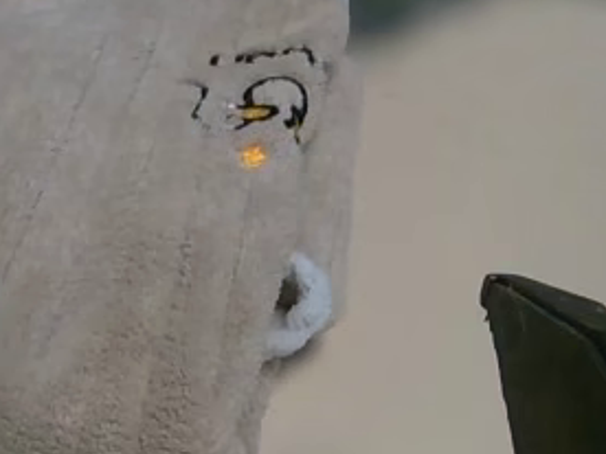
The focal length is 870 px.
Query: Please compute the straight-line distance between the surface at (497, 222) and the surface at (429, 380). A rough figure will do.
Result: 6 cm
Query: Depth reading at the surface at (290, 373)? A rough figure will do.
Result: 20 cm
Query: How far off is the surface at (547, 332) from whoever took this picture? A rough figure will do.
Result: 11 cm
Query: What is the distance between the camera and the surface at (429, 380)? A rough figure will do.
Result: 20 cm
Query: Check which of the surface at (88, 380) and the surface at (497, 222) is farther from the camera.
Result: the surface at (497, 222)
Query: What's the depth of the surface at (598, 14) in this frame? A rough figure will do.
Result: 35 cm
